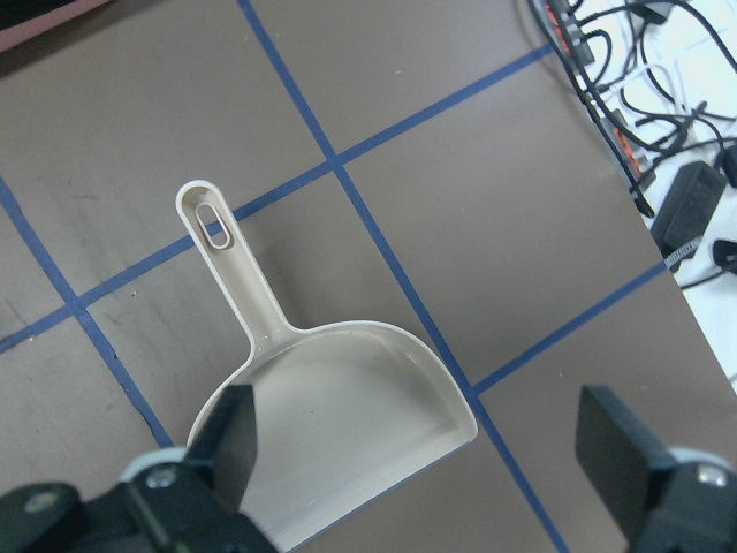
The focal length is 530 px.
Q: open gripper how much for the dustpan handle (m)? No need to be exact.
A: 0.03 metres
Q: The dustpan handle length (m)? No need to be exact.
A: Roughly 0.14 metres at its longest.
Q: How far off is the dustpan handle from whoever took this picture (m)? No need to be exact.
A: The camera is 0.41 metres from the dustpan handle.
